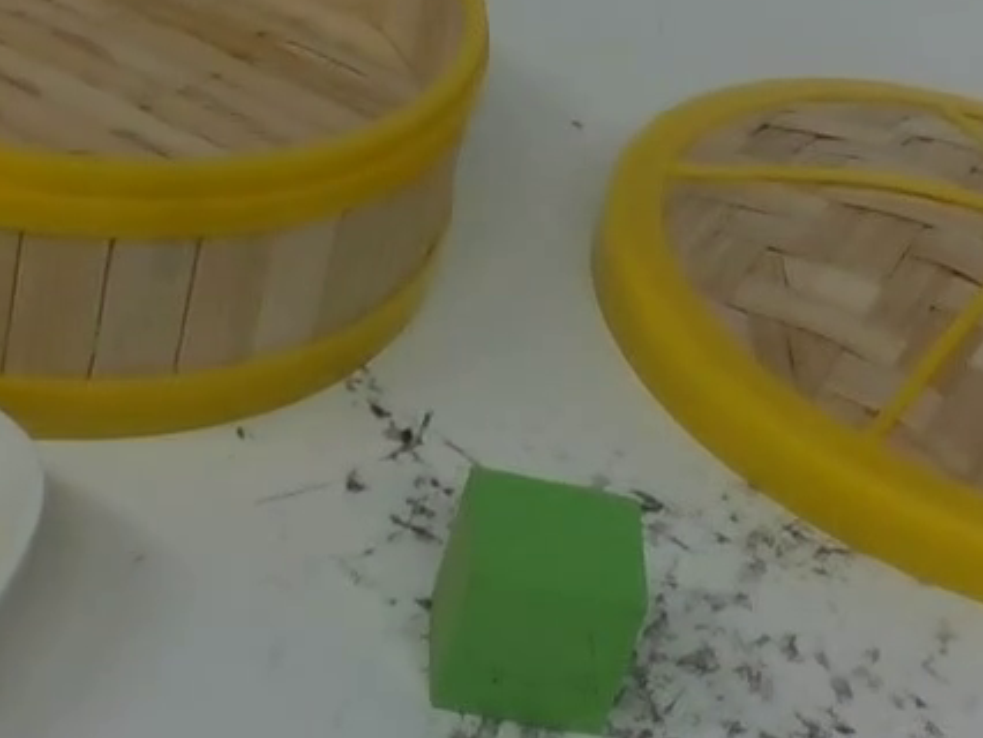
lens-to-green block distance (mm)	390
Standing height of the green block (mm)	35
